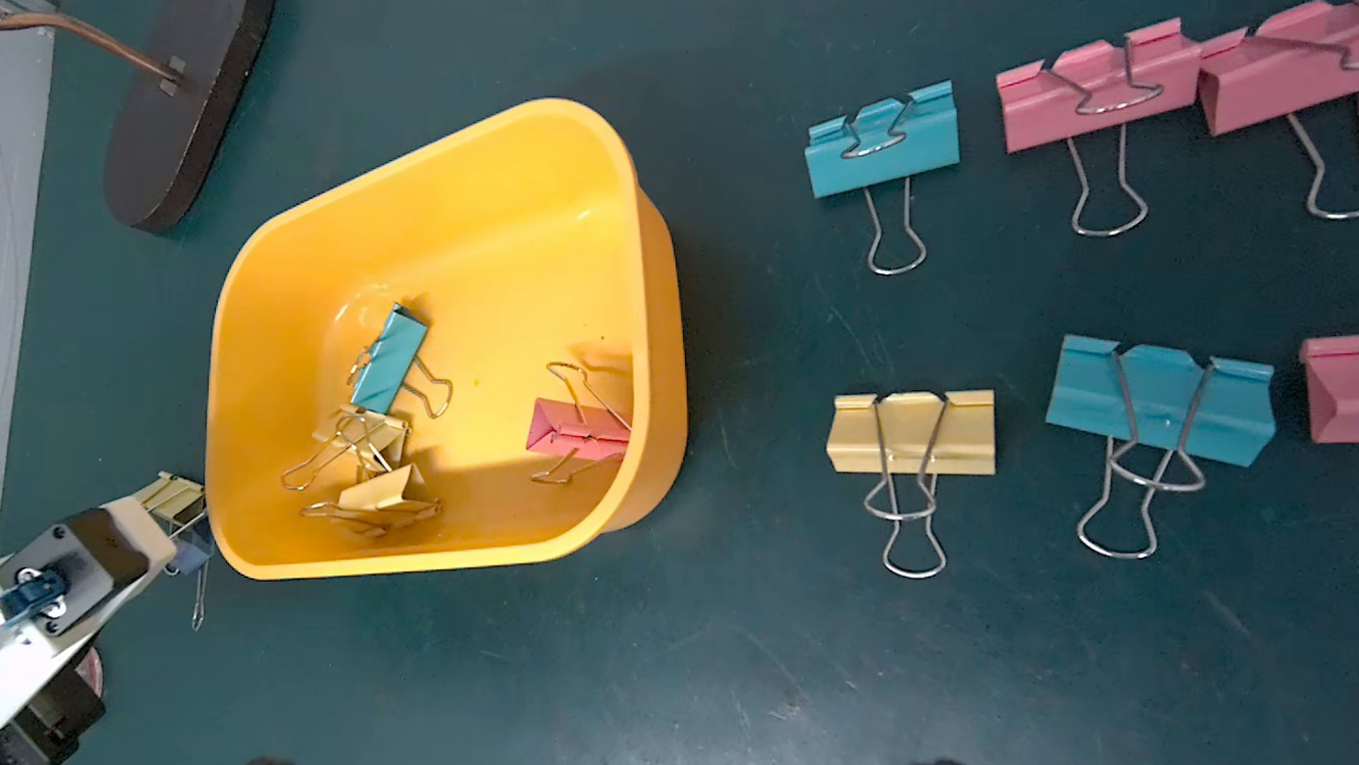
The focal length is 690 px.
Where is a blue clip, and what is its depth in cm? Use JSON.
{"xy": [1161, 374], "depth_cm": 20.7}
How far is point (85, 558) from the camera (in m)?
0.25
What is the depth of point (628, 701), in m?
0.28
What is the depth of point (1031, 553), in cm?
22.2
